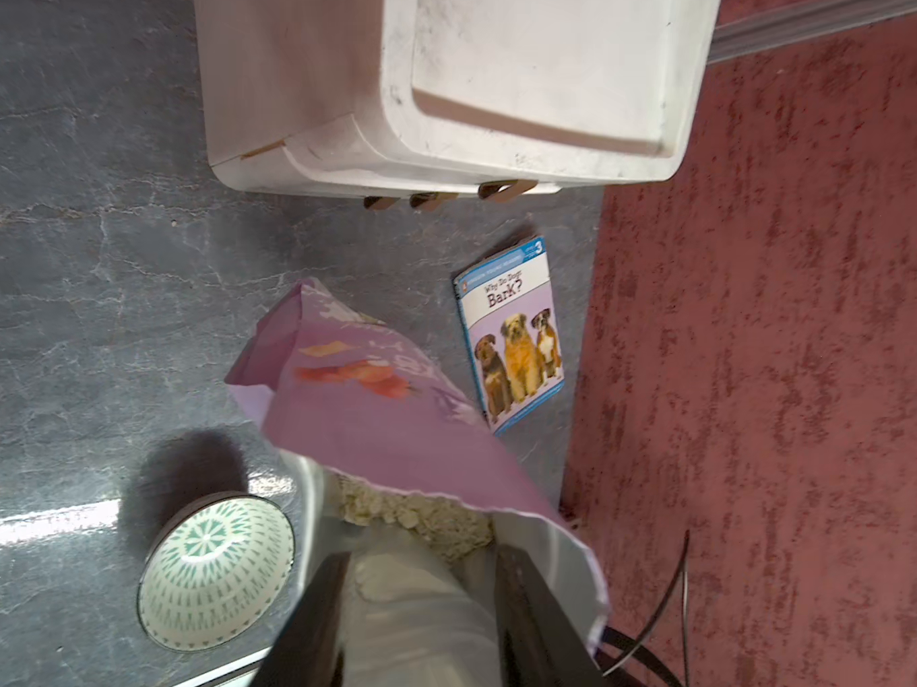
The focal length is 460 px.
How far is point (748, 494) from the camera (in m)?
0.620
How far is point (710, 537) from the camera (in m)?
0.653
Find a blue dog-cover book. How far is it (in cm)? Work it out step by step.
Pixel: (504, 286)
Opposite edges: (497, 254), (529, 411)
Apparent size = sqrt((529 - 497)**2 + (411 - 254)**2) = 160 px
Real size ~ 22.6 cm
Depth = focal length * real size / apparent size = 460 * 22.6 / 160 = 65.0 cm
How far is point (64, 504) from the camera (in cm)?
33.8
